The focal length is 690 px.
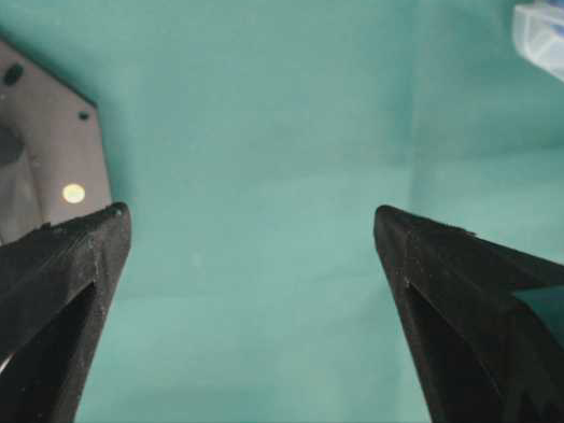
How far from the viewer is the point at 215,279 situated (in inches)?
17.02

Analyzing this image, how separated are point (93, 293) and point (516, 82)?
328mm

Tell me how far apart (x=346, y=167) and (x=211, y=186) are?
8.1cm

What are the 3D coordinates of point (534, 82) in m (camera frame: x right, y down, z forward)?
(0.147, -0.075, 0.405)

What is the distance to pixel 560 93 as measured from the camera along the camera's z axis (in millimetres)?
411

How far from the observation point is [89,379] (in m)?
0.454

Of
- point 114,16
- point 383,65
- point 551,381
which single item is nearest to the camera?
point 551,381

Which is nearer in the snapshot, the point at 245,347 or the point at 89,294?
the point at 89,294

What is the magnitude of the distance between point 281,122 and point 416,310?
0.259 m

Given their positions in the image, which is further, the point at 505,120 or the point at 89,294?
the point at 505,120

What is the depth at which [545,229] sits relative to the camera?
457 mm

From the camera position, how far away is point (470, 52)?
0.390 m

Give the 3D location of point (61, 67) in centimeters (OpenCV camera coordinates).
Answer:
(-11.6, -7.6, 35.3)

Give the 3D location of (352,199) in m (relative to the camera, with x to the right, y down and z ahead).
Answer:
(0.043, -0.007, 0.421)

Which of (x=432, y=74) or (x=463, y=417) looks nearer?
(x=463, y=417)

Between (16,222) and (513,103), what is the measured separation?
0.962ft

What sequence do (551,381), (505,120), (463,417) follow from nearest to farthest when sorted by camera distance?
(551,381), (463,417), (505,120)

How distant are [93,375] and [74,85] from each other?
200mm

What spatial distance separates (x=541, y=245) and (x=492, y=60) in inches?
5.45

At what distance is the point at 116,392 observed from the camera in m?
0.462

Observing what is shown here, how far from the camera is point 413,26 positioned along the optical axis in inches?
14.82

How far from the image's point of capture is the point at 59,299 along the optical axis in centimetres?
12.1

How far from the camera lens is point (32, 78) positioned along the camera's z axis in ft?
1.098
